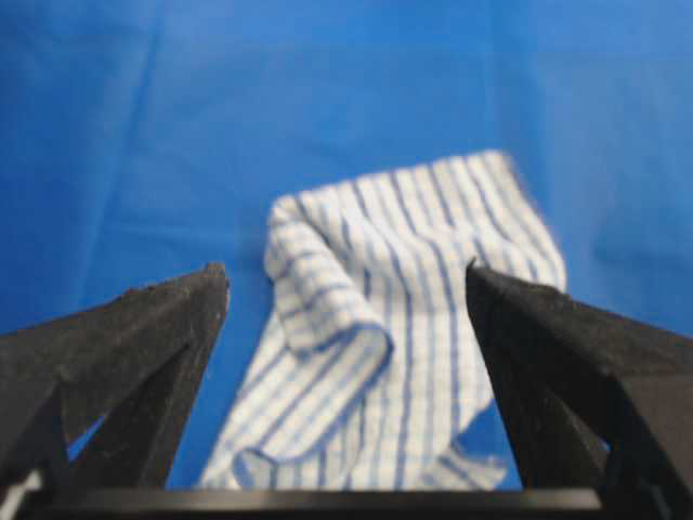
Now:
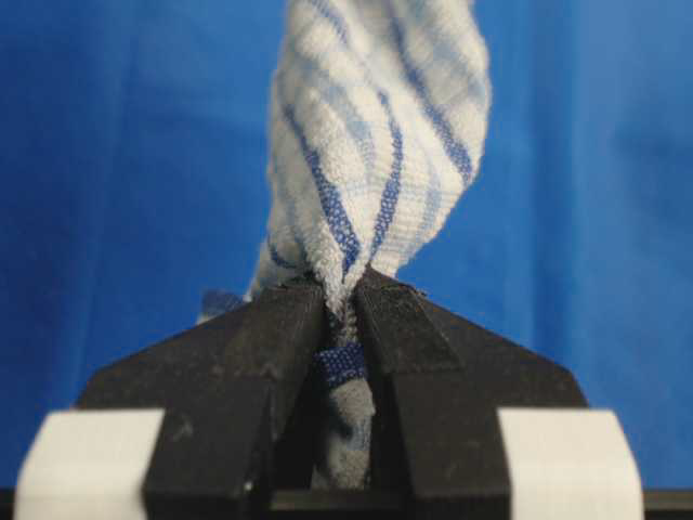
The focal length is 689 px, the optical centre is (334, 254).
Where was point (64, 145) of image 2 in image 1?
[36, 251]
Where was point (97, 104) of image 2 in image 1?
[73, 212]
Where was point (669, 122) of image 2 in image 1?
[637, 217]
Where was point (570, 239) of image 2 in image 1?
hidden
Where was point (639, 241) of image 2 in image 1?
hidden
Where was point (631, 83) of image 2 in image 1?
[596, 182]
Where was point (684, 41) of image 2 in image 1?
[643, 144]
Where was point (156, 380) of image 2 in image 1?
on the gripper
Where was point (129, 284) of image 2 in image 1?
hidden
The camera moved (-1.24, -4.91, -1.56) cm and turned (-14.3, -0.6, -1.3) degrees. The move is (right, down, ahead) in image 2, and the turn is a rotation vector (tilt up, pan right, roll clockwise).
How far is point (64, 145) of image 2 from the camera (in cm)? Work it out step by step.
Match in image 1: (36, 251)
Lens distortion: small
Without the rotation = (36, 251) rotated by (14.3, 0.6, 1.3) degrees = (37, 69)
Parallax in y = 69 - 145 = -76 px
Pixels from centre = 69 - 254 = -185 px
Depth = (focal length × move down - pixels from centre × move ahead) / parallax = (689 × (-4.91) - (-185) × (-1.56)) / (-76) = (-3382.99 - 288.6) / (-76) = -3671.59 / (-76) = 48.3 cm
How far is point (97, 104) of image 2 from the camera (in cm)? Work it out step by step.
Match in image 1: (73, 212)
Lens distortion: small
Without the rotation = (73, 212) rotated by (14.3, 0.6, 1.3) degrees = (72, 27)
Parallax in y = 27 - 104 = -77 px
Pixels from centre = 27 - 254 = -227 px
Depth = (focal length × move down - pixels from centre × move ahead) / parallax = (689 × (-4.91) - (-227) × (-1.56)) / (-77) = (-3382.99 - 354.12) / (-77) = -3737.11 / (-77) = 48.5 cm
